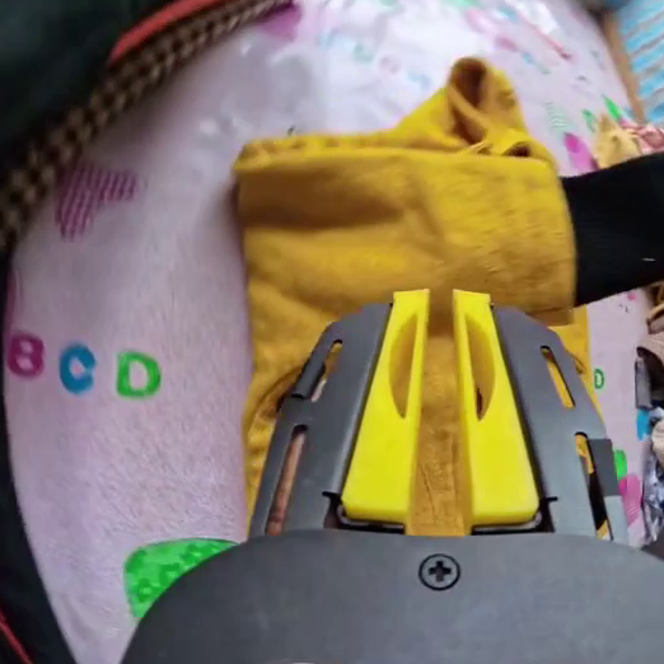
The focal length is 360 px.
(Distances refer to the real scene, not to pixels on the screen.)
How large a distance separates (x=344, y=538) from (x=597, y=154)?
1076 mm

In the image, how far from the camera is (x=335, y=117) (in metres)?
0.46

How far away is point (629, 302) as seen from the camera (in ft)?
2.17

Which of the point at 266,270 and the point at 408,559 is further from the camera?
the point at 266,270

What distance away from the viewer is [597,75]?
0.85m

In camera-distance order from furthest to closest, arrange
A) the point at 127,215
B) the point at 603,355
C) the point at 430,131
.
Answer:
1. the point at 603,355
2. the point at 430,131
3. the point at 127,215

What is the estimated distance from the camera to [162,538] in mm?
315

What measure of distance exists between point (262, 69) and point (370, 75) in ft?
0.60

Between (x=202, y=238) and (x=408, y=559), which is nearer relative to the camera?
(x=408, y=559)

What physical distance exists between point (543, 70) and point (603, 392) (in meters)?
0.87

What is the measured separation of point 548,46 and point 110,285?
127.7 cm

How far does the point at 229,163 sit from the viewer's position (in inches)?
15.56

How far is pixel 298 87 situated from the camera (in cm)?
44.3

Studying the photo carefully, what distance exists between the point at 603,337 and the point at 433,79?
0.63m

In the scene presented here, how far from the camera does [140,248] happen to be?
1.134ft

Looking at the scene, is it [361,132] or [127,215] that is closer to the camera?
[127,215]

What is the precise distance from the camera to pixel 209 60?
0.40 m

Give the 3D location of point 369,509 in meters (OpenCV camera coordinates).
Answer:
(0.006, 0.035, 0.066)

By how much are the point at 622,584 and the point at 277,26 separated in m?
0.67

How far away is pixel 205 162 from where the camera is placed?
0.38 m

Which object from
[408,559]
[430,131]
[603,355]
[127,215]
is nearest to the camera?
[408,559]

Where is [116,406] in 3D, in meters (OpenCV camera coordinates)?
(-0.209, 0.072, 0.317)

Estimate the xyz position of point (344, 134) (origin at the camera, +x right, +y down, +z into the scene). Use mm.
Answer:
(5, -273, 457)
